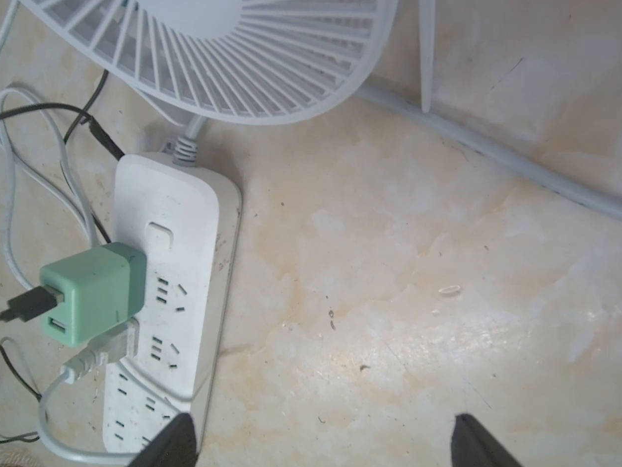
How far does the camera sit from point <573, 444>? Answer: approx. 167 millimetres
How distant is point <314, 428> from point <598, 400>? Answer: approx. 162 millimetres
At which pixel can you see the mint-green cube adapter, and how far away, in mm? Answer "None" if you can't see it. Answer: <89, 291>, 176 millimetres
